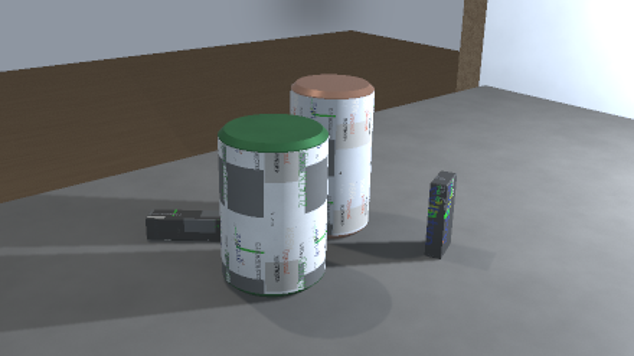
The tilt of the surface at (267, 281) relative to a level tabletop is 90°.
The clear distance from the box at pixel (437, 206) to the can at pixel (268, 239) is 80 mm.
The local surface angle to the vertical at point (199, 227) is 3°.
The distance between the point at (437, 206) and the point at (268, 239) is 135 mm.
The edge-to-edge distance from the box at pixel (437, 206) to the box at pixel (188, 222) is 150 mm.
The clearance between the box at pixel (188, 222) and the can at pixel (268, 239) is 21 mm.
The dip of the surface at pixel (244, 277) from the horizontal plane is 90°.
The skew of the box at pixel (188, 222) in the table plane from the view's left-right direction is 1°.
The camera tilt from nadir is 68°.
